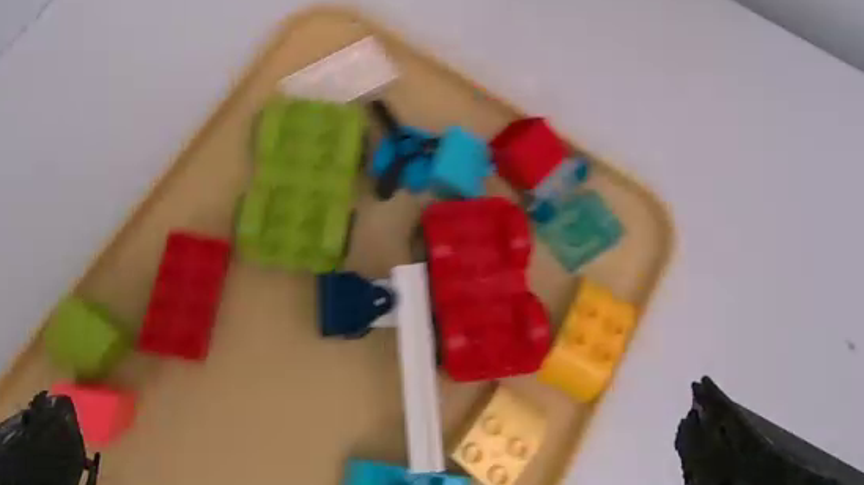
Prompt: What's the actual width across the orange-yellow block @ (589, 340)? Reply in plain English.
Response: A grasp on the orange-yellow block @ (589, 340) requires a jaw opening of about 3.5 cm.

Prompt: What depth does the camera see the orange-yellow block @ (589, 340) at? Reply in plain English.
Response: In this image, the depth of the orange-yellow block @ (589, 340) is roughly 32.3 cm.

